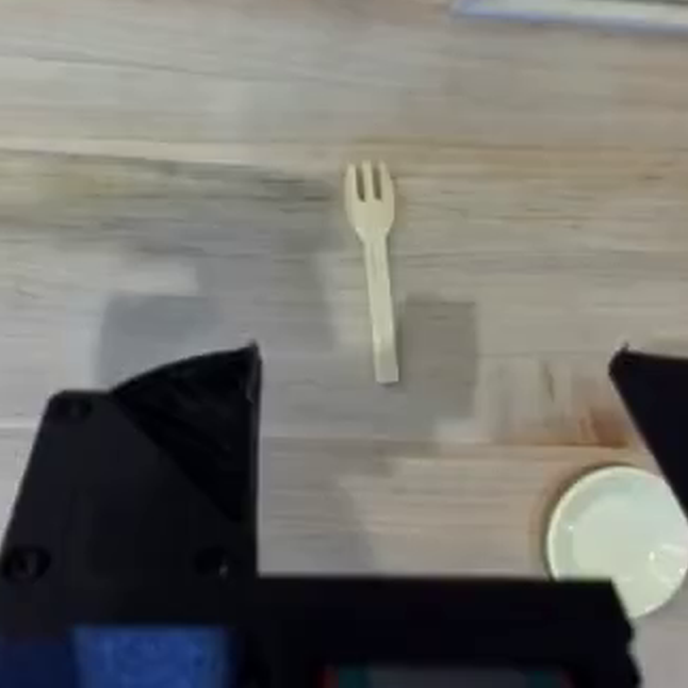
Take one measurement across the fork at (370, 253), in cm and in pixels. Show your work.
Physical span: about 10.7 cm
Endpoints: (368, 160), (373, 369)
Span in the image = sqrt((373 - 368)^2 + (369 - 160)^2) = 209 px
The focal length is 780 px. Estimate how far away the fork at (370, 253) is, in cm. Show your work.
Distance from the camera = focal length * physical span / span in the image = 780 * 10.7 / 209 = 39.9 cm
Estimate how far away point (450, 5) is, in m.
0.402
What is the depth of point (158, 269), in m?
0.387
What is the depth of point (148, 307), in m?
0.386
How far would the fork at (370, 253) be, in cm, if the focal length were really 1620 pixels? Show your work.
Distance from the camera = focal length * physical span / span in the image = 1620 * 10.7 / 209 = 82.9 cm
